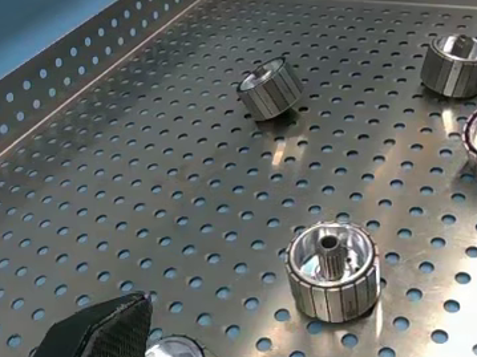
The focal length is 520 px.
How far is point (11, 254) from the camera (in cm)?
27.2
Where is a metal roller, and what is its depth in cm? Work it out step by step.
Position in the image: (459, 61)
Edge pixels: (446, 96), (466, 35)
Apparent span = sqrt((466 - 446)^2 + (96 - 35)^2) = 64 px
Actual span: about 3.6 cm
Distance = focal length * actual span / apparent span = 520 * 3.6 / 64 = 29.2 cm
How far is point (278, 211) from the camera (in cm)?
25.8
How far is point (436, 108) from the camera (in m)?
0.295
